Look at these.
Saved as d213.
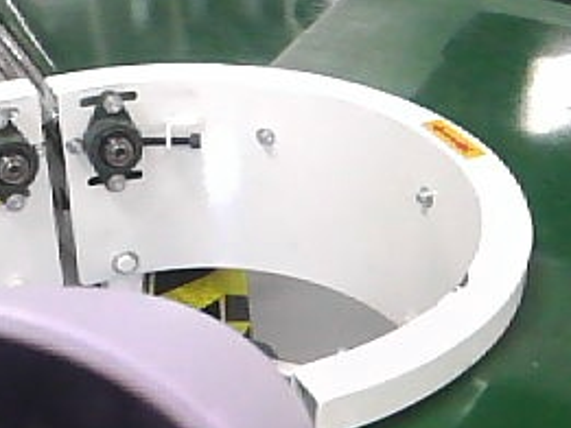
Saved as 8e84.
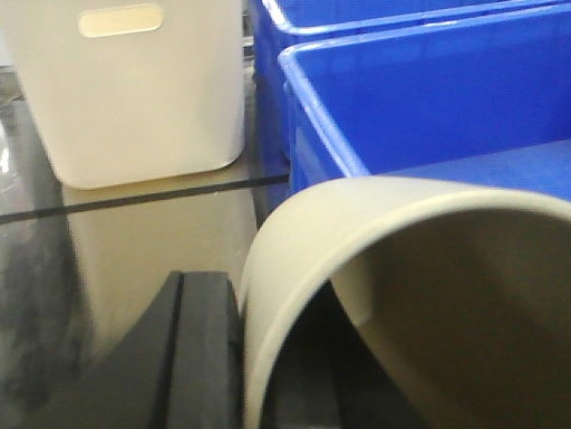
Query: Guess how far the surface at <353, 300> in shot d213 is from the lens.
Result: 47.3 in, roughly.
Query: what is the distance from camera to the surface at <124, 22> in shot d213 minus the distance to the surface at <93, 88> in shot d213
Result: 10.3 in behind.
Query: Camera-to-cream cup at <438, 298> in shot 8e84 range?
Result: It's about 6.3 in away.
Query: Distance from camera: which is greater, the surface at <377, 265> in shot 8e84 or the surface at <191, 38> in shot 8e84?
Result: The surface at <191, 38> in shot 8e84 is farther.
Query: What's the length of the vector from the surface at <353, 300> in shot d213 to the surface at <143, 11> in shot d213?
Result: Best guess: 18.6 in.
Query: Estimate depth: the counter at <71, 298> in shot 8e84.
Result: The camera is 19.3 in from the counter at <71, 298> in shot 8e84.
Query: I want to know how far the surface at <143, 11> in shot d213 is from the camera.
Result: The surface at <143, 11> in shot d213 sits about 54.7 in away.
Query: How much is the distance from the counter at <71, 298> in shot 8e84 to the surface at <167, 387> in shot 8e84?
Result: Roughly 17.6 in in a straight line.
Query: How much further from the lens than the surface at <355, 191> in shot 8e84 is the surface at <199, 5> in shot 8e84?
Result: Roughly 15.0 in.
